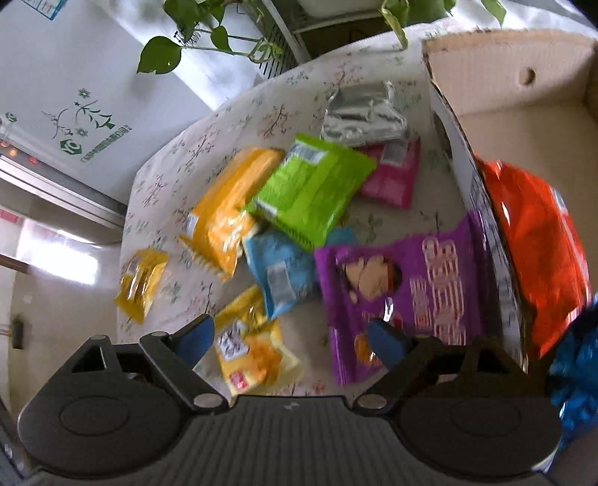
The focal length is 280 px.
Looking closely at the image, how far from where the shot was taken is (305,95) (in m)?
0.276

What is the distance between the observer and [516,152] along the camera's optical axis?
0.148 meters

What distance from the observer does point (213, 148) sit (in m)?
0.314

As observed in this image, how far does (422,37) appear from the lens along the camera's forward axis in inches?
9.26

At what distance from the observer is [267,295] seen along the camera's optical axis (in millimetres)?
197

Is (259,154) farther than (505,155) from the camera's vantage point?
Yes

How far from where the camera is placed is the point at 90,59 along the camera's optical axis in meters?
0.211

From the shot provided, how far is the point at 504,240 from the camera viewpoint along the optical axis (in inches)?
3.93

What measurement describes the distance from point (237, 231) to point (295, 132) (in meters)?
0.125

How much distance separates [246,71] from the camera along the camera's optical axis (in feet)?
1.278

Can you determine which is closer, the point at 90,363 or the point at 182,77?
the point at 90,363

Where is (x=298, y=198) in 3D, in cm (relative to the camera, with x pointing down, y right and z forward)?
(-4.0, 0.6, 19.1)

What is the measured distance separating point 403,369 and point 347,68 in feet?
1.046

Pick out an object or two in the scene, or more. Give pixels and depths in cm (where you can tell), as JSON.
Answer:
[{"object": "silver packet", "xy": [363, 112], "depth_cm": 18.8}, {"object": "green packet", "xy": [310, 187], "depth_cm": 19.1}, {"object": "orange-yellow bag", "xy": [224, 209], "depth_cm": 20.7}, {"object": "light blue packet", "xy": [284, 273], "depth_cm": 19.5}, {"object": "orange-red bag", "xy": [535, 239]}, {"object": "small yellow packet", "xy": [254, 344], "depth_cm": 19.0}]

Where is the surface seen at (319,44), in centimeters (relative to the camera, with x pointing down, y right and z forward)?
(-48.5, 6.7, 50.3)

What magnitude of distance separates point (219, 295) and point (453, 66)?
0.856 ft

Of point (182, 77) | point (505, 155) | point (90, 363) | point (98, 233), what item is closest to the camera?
point (90, 363)

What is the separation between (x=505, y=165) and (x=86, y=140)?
0.587m
